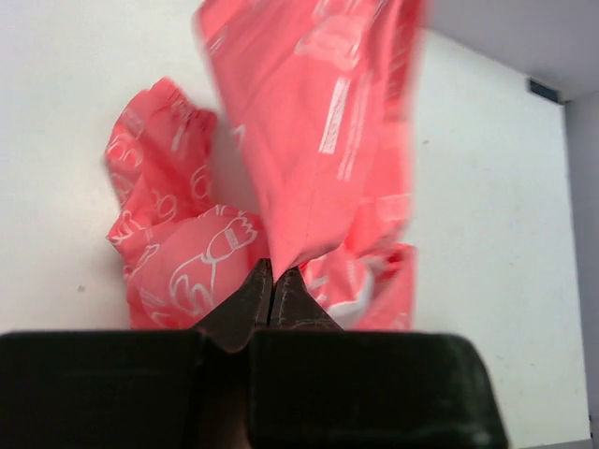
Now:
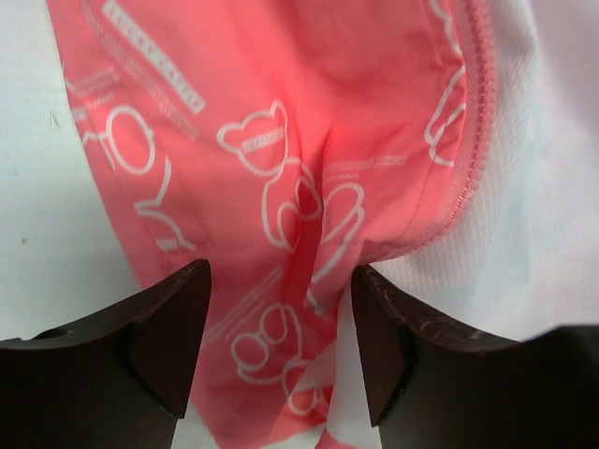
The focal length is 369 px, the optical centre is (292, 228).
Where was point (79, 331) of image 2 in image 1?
on the gripper
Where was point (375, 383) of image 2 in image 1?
on the gripper
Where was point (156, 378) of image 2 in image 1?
on the gripper
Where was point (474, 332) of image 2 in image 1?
on the gripper
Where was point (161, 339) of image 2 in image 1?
on the gripper
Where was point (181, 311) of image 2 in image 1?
on the gripper
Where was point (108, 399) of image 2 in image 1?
on the gripper
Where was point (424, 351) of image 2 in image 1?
on the gripper
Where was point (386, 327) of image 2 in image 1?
on the gripper
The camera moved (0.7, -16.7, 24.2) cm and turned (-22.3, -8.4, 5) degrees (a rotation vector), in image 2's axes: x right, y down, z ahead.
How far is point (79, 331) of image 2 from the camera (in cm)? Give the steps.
In image 1: it moves with the camera, so can't triangulate
Depth ≈ 7.7 cm
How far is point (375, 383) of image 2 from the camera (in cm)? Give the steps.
In image 1: it moves with the camera, so can't triangulate
Depth ≈ 10.5 cm
